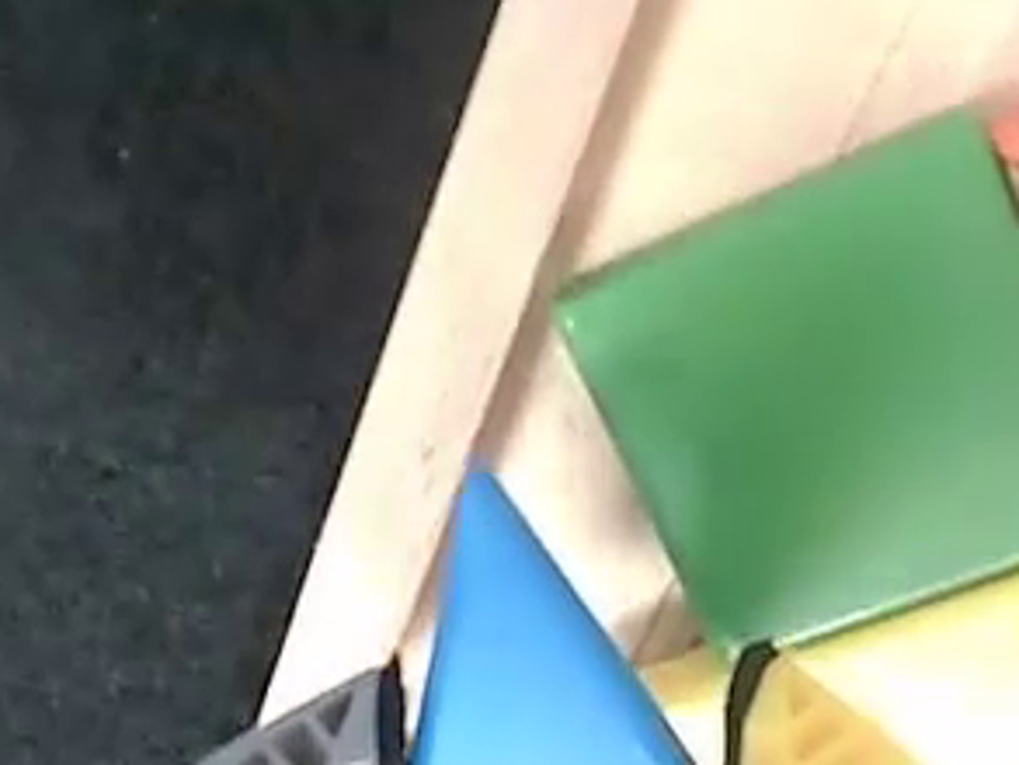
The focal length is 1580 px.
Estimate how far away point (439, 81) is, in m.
0.125
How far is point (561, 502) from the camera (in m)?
0.135
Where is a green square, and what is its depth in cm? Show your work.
Position in the image: (832, 373)
Endpoints: (761, 200), (920, 597)
Span in pixels = sqrt((920 - 761)^2 + (597 - 200)^2) = 428 px
Actual span ≈ 3.5 cm
Distance from the camera = focal length * actual span / span in pixels = 1580 * 3.5 / 428 = 12.9 cm
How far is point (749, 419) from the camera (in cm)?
12.6
